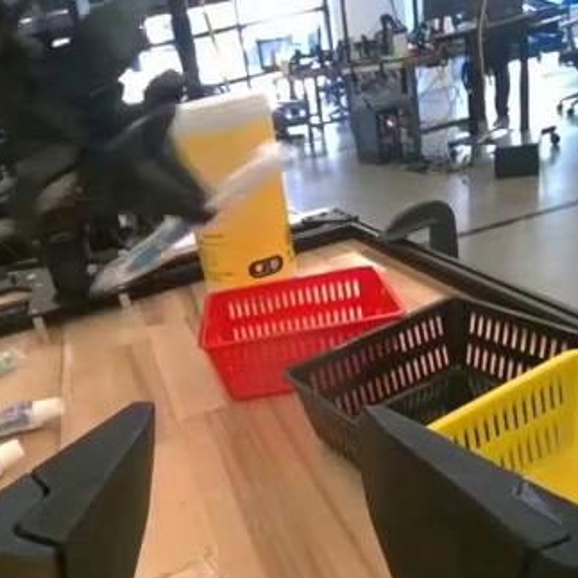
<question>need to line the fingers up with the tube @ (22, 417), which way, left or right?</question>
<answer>Left!</answer>
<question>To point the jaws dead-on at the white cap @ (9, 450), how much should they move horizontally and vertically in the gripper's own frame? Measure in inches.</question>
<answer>It's 6.4 inches left and 7.2 inches down in the gripper's frame.</answer>
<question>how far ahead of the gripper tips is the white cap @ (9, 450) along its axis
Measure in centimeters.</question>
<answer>It's 27.7 centimeters.</answer>
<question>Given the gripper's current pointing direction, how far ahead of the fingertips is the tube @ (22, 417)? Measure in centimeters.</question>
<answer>31.7 centimeters more.</answer>
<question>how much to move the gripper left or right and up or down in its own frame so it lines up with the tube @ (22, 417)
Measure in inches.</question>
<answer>Aligning the claw with the tube @ (22, 417) in the gripper frame takes 6.5 inches left and 7.0 inches down.</answer>
